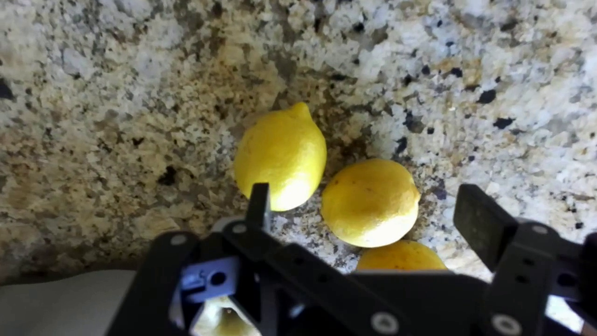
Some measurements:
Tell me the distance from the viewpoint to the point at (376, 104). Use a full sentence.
The point at (376, 104) lies at roughly 23.1 centimetres from the camera.
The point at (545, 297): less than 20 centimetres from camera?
yes
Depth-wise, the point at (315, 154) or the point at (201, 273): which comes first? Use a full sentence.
Of the point at (315, 154) and the point at (201, 273), nearest the camera position is the point at (201, 273).
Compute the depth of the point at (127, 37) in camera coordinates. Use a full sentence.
The estimated depth of the point at (127, 37) from the camera is 22.7 centimetres.
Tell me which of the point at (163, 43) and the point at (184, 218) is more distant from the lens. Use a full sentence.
Of the two, the point at (163, 43) and the point at (184, 218), the farther is the point at (184, 218).
